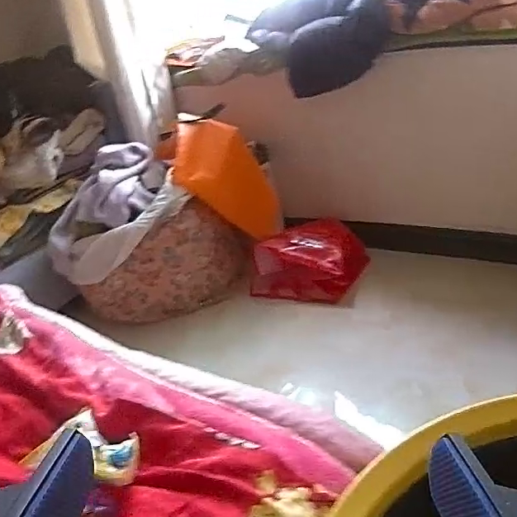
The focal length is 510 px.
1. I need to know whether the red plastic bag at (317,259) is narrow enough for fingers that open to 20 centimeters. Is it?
no
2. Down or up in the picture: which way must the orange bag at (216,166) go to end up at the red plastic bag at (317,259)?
down
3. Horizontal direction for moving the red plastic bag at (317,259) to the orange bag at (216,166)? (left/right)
left
